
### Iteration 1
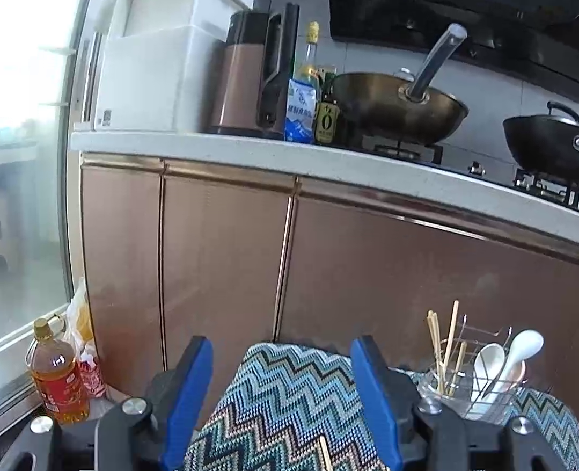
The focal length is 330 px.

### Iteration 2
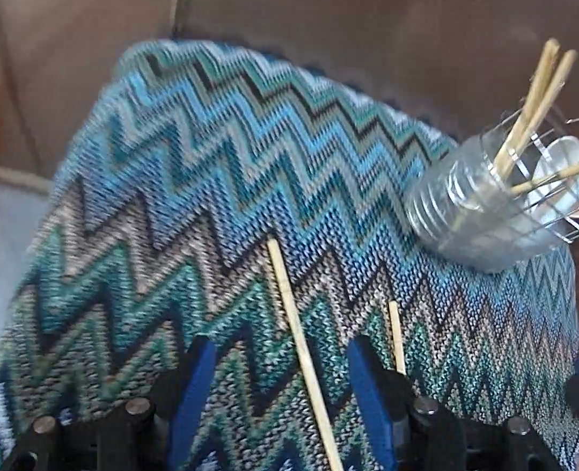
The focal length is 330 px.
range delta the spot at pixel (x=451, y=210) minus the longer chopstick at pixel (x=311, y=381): 44 millimetres
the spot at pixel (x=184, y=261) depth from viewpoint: 181 millimetres
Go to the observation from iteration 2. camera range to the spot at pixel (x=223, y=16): 259 millimetres
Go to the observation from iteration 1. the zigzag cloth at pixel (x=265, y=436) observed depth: 355 millimetres
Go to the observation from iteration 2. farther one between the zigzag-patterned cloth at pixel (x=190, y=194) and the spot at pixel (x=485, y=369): the spot at pixel (x=485, y=369)
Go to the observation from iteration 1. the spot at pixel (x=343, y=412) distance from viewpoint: 410 millimetres
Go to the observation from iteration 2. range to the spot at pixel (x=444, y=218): 225 millimetres
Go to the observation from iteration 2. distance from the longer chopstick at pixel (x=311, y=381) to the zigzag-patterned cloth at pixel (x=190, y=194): 133 millimetres
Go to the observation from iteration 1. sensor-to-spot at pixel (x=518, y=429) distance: 59 millimetres
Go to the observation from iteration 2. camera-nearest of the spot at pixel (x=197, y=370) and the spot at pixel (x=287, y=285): the spot at pixel (x=197, y=370)
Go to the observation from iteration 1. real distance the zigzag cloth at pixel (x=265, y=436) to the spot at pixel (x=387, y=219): 346 millimetres
